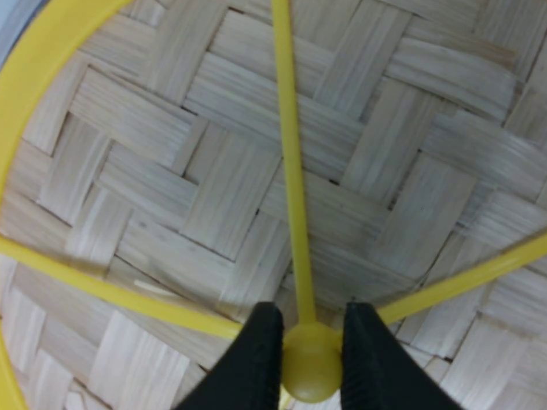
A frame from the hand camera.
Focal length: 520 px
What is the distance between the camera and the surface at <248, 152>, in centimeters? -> About 11.5 centimeters.
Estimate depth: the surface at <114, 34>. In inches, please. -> 4.9 inches, roughly.
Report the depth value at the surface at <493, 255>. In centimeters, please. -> Around 11.1 centimeters.
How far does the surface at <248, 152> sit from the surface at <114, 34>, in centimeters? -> About 4.2 centimeters apart.
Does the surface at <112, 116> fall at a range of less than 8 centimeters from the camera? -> No
